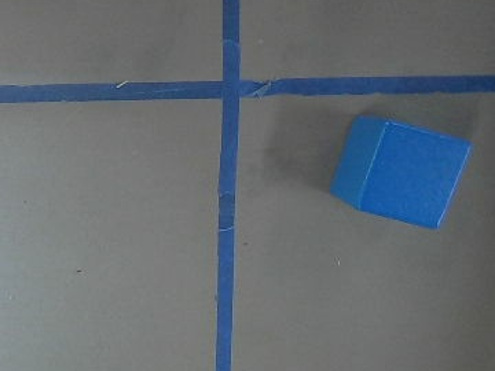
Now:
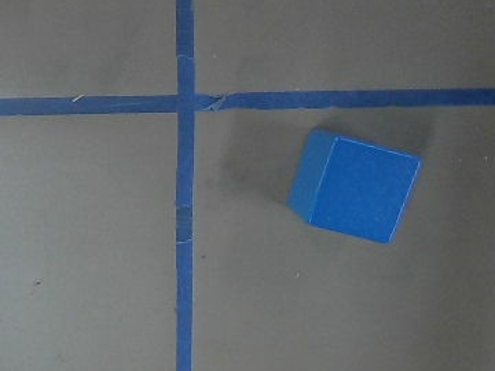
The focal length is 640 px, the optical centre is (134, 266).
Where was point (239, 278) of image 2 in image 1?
[281, 266]
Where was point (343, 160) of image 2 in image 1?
[393, 144]
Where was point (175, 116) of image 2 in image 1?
[220, 102]
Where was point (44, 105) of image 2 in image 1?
[88, 91]
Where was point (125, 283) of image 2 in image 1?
[166, 271]
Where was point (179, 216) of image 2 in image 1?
[221, 203]
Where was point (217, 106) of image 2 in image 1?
[262, 92]
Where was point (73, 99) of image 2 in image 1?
[117, 85]
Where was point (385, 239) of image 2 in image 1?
[434, 225]
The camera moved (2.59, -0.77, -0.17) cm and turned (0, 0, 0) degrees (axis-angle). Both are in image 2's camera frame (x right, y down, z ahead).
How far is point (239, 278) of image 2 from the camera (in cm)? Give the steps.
Match in image 1: (281, 266)
Lens distortion: small
With the camera's turn undone = (281, 266) rotated by (0, 0, 0) degrees = (281, 266)
Shift in x = 281 - 239 = 42 px
Pixels from centre = 281 - 134 = 147 px
Depth = (focal length · move right - pixels from centre · move ahead) / shift = (640 · 2.59 - 147 · (-0.17)) / 42 = (1657.6 - (-24.99)) / 42 = 1682.59 / 42 = 40.1 cm
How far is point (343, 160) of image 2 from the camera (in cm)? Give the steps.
Match in image 1: (393, 144)
Lens distortion: small
With the camera's turn undone = (393, 144) rotated by (0, 0, 0) degrees = (393, 144)
Shift in x = 393 - 343 = 50 px
Pixels from centre = 393 - 134 = 259 px
Depth = (focal length · move right - pixels from centre · move ahead) / shift = (640 · 2.59 - 259 · (-0.17)) / 50 = (1657.6 - (-44.03)) / 50 = 1701.63 / 50 = 34.0 cm
